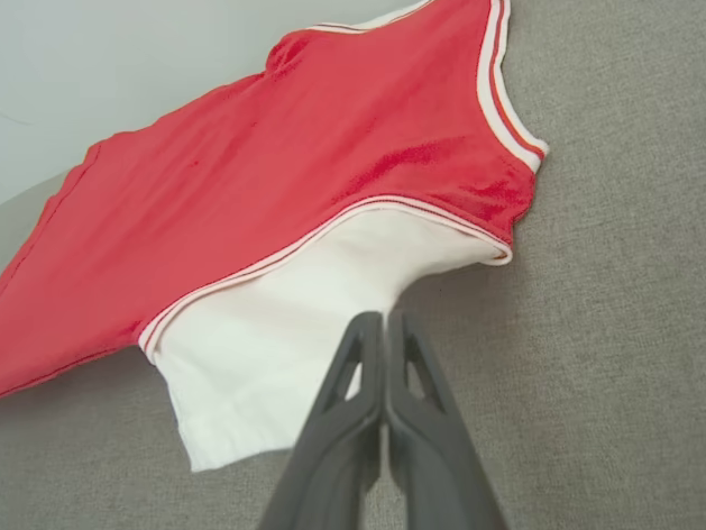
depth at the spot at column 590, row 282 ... 19.7 centimeters
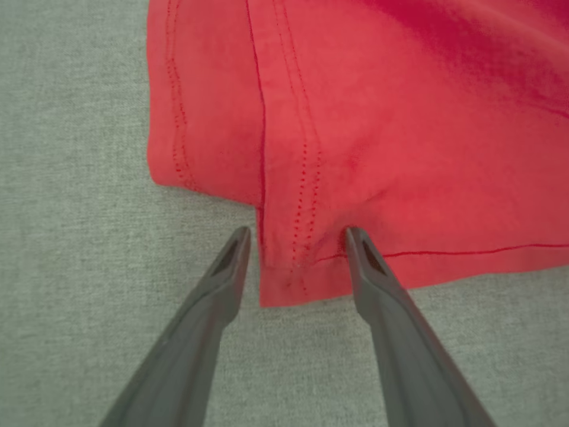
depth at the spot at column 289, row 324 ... 10.6 centimeters
